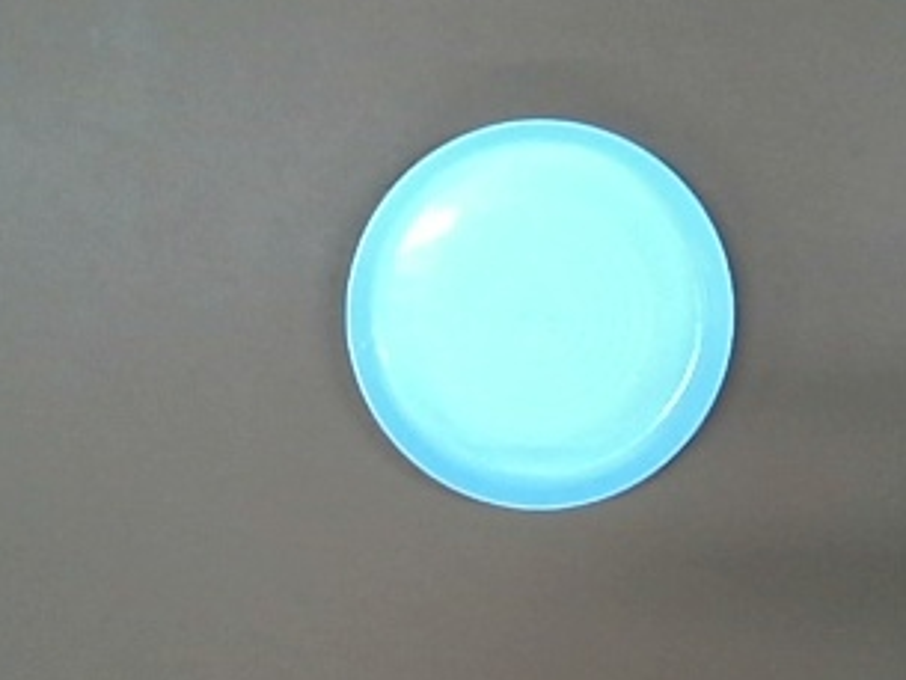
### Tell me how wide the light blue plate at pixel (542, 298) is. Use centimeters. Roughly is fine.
18 cm

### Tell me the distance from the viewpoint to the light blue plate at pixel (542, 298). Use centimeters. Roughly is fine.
56 cm

